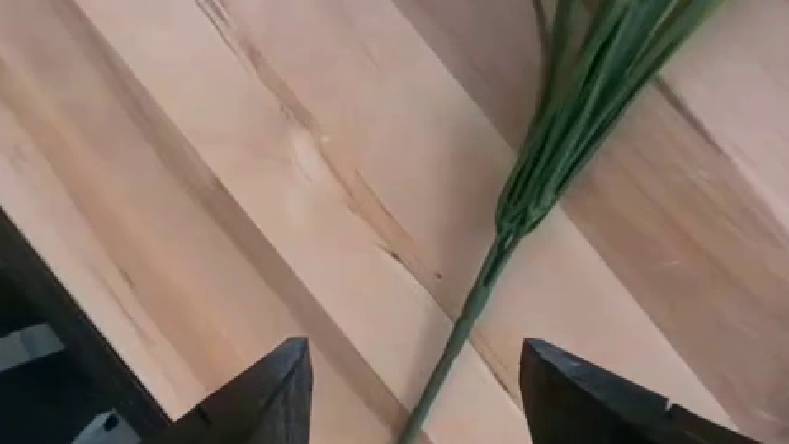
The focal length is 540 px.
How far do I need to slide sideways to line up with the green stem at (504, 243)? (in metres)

Right by 0.029 metres

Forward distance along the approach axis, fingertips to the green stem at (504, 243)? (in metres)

0.060 metres

